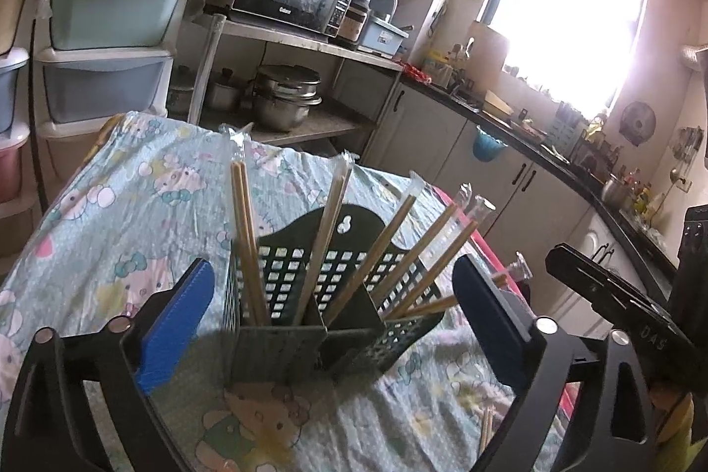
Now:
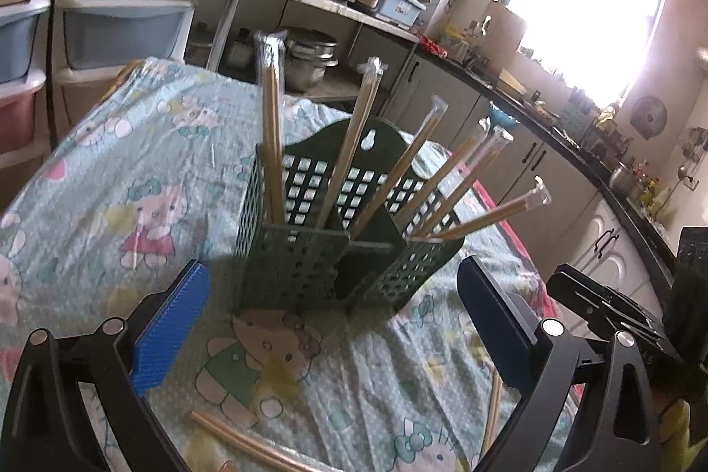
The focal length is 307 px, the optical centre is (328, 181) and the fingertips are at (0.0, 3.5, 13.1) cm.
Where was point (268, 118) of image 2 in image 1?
[239, 215]
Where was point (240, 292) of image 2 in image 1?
[229, 369]
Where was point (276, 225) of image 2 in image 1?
[255, 326]
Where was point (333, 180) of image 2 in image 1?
[311, 266]
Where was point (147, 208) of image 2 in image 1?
[134, 285]
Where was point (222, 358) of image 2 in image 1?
[217, 430]
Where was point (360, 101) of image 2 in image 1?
[332, 195]
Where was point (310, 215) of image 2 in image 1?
[289, 301]
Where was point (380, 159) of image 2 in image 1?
[358, 240]
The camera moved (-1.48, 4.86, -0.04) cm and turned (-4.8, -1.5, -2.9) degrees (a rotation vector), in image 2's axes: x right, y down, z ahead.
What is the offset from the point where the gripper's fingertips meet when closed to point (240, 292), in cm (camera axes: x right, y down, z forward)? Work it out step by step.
Match in image 1: (229, 369)
Lens distortion: too large to triangulate
Estimated depth ≈ 22.2 cm
Right of the camera ≈ -6.9 cm
Down from the camera ≈ 8.7 cm
Offset = (right, down, depth) - fingertips = (-6.9, 8.7, 22.2) - (0.0, 3.5, 13.1) = (-6.9, 5.2, 9.1) cm
Between the fingers? no
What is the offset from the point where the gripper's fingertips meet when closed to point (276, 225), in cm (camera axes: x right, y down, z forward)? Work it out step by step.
Match in image 1: (255, 326)
Lens distortion: too large to triangulate
Estimated depth ≈ 18.5 cm
Right of the camera = (x - centre x) · depth / focal length = (276 - 328) · 18.5 / 307 = -3.1 cm
Down from the camera = (y - centre y) · depth / focal length = (225 - 181) · 18.5 / 307 = 2.7 cm
Offset = (right, down, depth) - fingertips = (-3.1, 2.7, 18.5) - (0.0, 3.5, 13.1) = (-3.1, -0.8, 5.4) cm
Between the fingers? no
